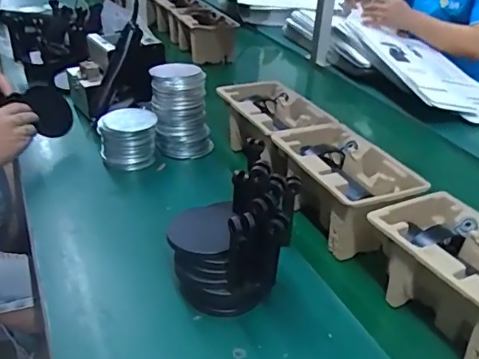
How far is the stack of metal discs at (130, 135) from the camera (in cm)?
88.9
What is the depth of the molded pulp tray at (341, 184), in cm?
76.6
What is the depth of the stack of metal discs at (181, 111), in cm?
92.3
